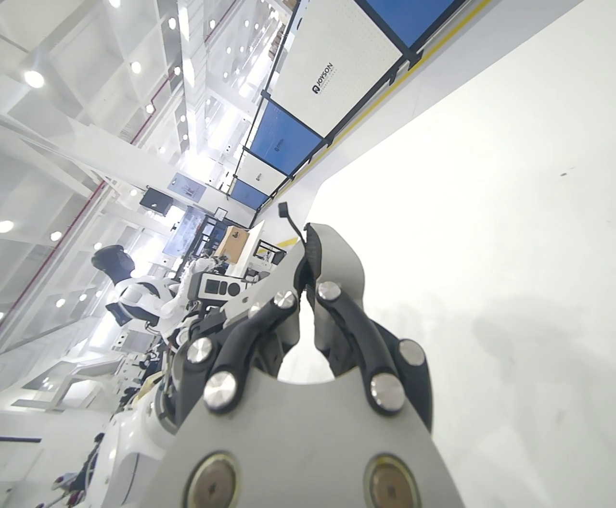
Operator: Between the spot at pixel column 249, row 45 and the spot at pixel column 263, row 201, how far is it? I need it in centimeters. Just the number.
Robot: 324.6
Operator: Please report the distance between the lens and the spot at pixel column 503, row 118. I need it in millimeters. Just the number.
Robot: 247
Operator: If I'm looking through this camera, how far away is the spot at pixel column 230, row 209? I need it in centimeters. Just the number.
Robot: 455.7
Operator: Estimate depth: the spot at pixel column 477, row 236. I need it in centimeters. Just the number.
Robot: 21.8
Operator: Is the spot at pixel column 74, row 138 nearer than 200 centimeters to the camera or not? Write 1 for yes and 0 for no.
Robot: 0
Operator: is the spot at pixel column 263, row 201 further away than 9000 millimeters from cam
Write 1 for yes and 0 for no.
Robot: 0
